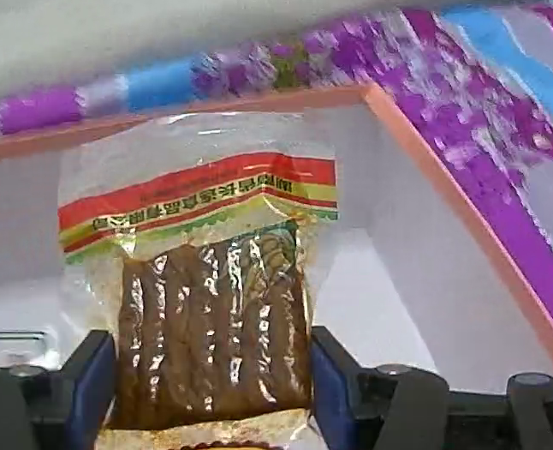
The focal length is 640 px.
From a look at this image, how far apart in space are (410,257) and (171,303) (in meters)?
0.26

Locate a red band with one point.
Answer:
(309,171)

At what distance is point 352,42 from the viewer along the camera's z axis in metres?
0.63

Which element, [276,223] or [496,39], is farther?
[496,39]

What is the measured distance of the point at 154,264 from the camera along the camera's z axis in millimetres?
156

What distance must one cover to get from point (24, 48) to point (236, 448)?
56.1cm

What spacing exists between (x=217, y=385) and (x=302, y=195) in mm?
56

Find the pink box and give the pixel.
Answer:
(452,177)

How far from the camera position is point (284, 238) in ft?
0.52

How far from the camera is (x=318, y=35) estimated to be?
62.4 cm

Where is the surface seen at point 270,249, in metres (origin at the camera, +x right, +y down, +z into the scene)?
(-0.002, 0.006, 0.157)

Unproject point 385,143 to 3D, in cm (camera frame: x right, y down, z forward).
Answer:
(6.7, -4.9, 38.1)

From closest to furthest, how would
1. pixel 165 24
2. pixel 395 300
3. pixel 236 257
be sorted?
pixel 236 257
pixel 395 300
pixel 165 24

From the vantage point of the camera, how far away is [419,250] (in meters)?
0.37

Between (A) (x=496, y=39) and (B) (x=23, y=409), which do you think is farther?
(A) (x=496, y=39)

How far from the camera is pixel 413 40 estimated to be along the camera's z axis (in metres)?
0.67

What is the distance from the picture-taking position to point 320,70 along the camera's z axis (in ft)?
1.98

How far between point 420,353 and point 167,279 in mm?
258

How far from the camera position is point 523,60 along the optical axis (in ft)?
2.16
